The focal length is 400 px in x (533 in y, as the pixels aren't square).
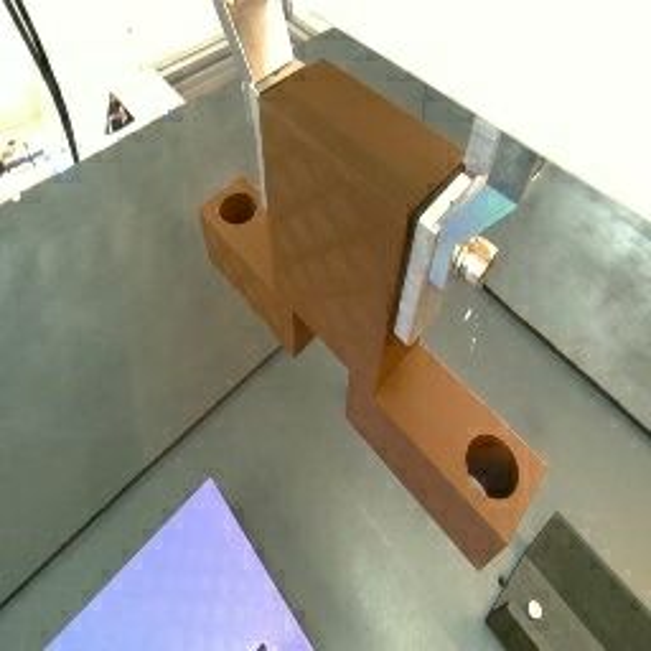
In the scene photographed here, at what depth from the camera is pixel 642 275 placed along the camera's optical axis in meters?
0.399

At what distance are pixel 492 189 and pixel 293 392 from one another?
0.340 meters

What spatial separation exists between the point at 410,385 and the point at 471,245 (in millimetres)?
74

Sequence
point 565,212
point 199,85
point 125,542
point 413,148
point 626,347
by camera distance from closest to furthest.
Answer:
1. point 413,148
2. point 125,542
3. point 626,347
4. point 565,212
5. point 199,85

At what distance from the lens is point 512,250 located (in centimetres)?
46.8

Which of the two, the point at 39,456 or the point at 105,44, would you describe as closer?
the point at 39,456

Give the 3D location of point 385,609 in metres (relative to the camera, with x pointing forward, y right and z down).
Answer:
(0.329, 0.056, 0.175)

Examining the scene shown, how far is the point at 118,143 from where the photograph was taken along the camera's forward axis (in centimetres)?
34.7

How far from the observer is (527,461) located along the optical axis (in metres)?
0.159

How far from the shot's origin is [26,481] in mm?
325

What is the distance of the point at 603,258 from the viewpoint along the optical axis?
0.417 metres

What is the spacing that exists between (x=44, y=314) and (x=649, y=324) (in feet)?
1.845

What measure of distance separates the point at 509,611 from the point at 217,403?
0.292 m

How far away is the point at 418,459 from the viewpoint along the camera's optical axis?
0.165 m

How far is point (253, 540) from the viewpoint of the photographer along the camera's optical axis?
35.3cm

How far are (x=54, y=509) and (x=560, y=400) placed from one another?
1.622 feet

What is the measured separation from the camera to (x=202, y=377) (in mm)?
397

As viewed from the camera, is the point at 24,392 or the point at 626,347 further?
the point at 626,347

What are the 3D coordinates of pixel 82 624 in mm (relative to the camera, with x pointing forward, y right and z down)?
(274, -163, 154)

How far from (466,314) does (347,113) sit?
1.253 feet

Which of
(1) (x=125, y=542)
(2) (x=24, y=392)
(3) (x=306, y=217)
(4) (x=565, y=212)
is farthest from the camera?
(4) (x=565, y=212)

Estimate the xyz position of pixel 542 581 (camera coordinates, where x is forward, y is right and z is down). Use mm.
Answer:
(333, 190, 160)

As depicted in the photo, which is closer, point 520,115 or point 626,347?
point 520,115
